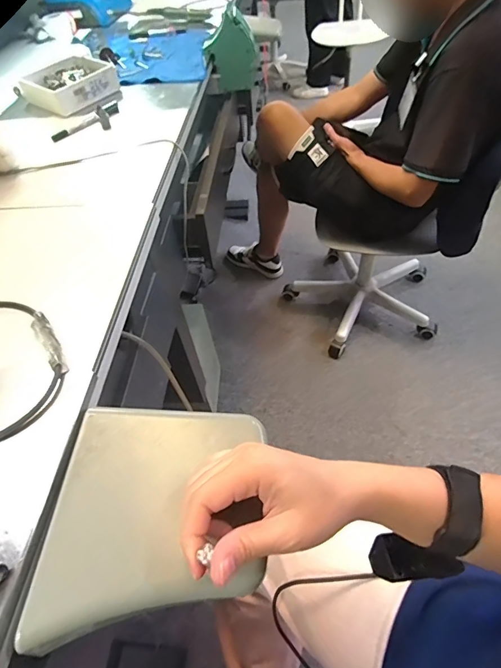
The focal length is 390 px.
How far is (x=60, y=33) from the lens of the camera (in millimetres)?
1065

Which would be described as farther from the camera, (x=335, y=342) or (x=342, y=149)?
(x=335, y=342)

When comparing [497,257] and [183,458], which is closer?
[183,458]

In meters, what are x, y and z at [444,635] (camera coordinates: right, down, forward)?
(0.173, 0.268, 0.348)

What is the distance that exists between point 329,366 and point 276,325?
9.71 inches

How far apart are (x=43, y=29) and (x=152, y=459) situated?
1.299 m

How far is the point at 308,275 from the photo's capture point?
164.2 cm

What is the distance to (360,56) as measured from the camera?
2.115 m

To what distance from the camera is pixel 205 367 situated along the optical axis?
46.17 inches

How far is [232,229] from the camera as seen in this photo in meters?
1.902

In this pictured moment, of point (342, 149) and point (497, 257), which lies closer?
point (342, 149)

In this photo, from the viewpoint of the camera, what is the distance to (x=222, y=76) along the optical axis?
2.967ft

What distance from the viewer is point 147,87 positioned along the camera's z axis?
75.9cm

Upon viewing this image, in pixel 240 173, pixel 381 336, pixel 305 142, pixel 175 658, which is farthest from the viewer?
pixel 240 173

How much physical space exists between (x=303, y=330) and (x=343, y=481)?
1183mm

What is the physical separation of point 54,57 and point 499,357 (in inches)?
61.16

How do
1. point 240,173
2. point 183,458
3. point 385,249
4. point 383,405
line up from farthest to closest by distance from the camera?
point 240,173, point 383,405, point 385,249, point 183,458

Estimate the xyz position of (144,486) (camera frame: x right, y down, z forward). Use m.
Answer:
(-0.080, 0.115, 0.295)

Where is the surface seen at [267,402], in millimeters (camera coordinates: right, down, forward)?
(57, 229, 1294)

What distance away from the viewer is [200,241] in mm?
712

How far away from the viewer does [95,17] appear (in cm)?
110.2

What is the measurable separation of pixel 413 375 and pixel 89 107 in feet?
3.869

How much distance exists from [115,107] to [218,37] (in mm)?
320
